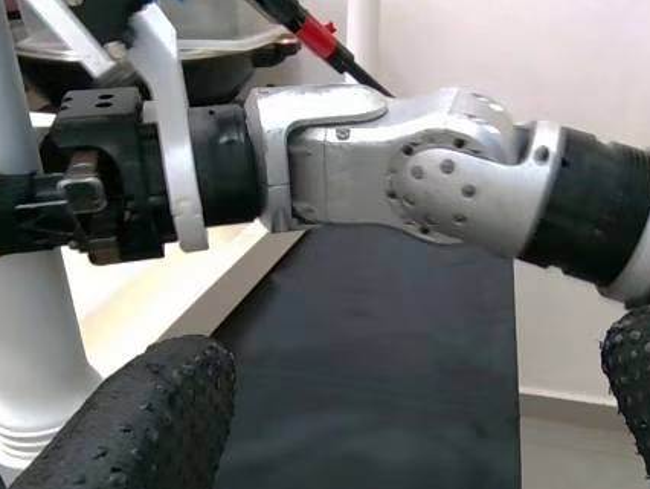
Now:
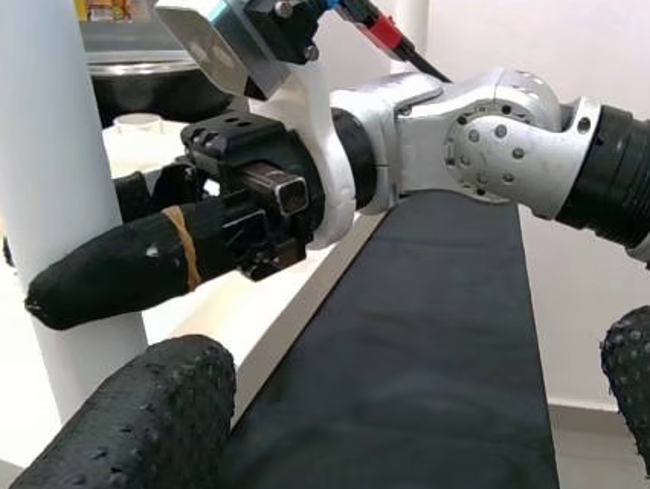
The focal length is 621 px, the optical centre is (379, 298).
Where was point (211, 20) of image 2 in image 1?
moved
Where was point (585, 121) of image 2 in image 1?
moved
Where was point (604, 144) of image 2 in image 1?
moved
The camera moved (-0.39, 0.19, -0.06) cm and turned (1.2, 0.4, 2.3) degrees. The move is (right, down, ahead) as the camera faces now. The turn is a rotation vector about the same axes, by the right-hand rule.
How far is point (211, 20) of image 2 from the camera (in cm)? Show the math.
Match in image 1: it moved, so can't triangulate
Depth ≈ 20.0 cm
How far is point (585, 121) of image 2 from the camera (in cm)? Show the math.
Match in image 1: it moved, so can't triangulate
Depth ≈ 26.3 cm
